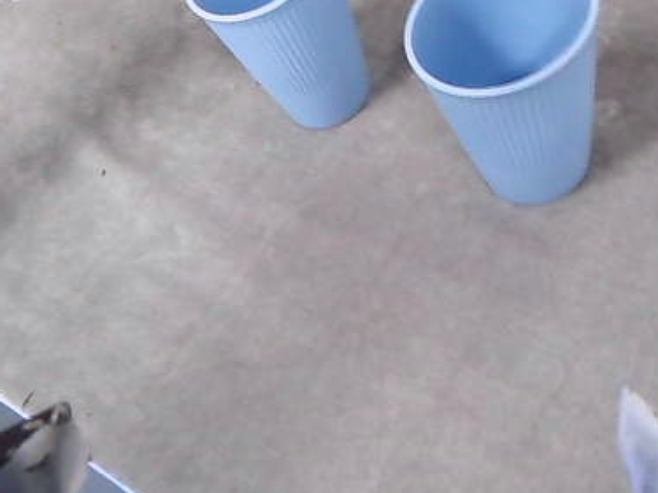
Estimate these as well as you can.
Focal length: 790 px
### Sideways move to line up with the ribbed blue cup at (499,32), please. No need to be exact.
Roughly 0.07 meters right.

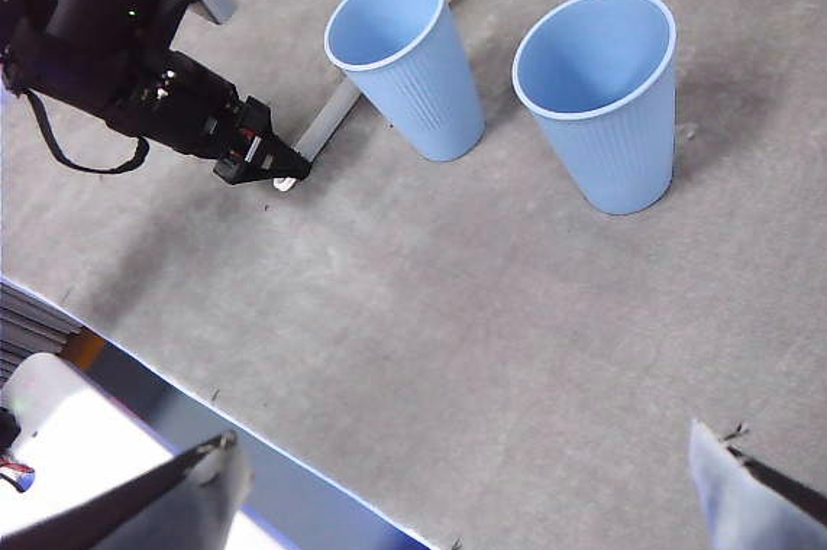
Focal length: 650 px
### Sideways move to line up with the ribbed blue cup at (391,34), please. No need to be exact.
Roughly 0.06 meters left.

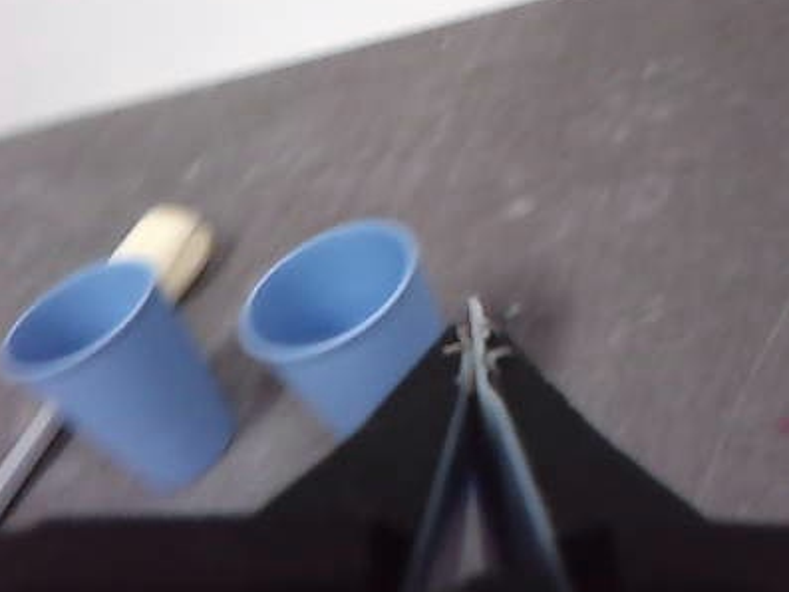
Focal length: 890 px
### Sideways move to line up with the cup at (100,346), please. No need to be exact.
Roughly 0.17 meters left.

